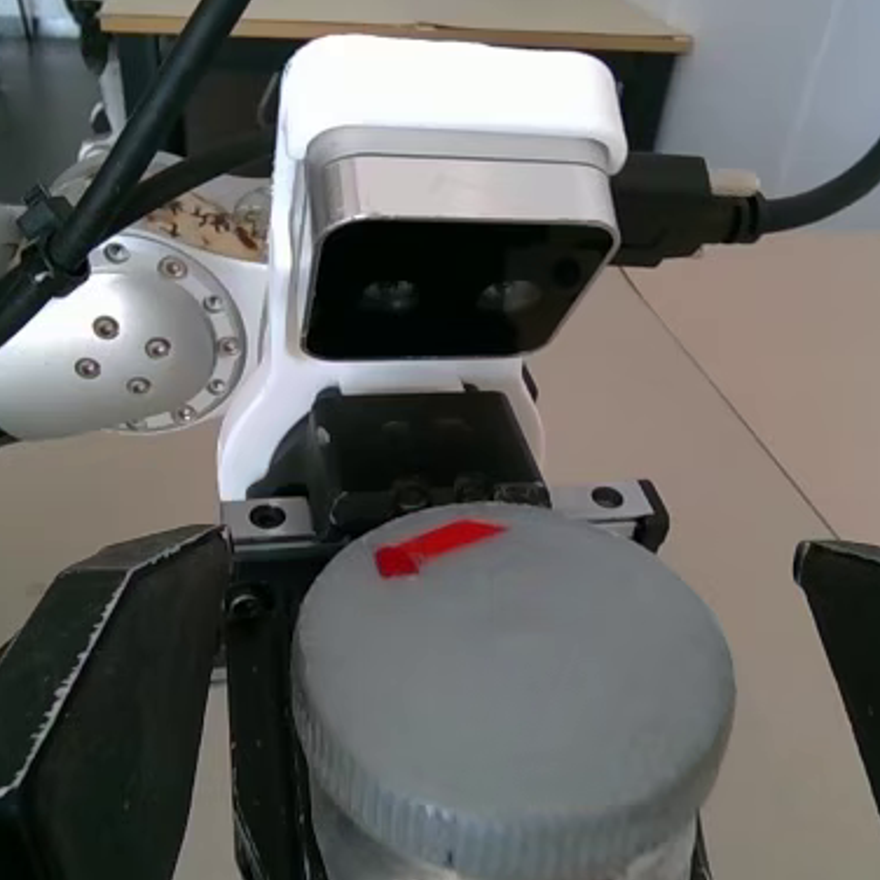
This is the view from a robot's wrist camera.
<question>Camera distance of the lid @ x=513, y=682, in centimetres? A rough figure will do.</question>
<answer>9 centimetres</answer>
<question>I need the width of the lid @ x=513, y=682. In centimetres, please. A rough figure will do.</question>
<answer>4 centimetres</answer>
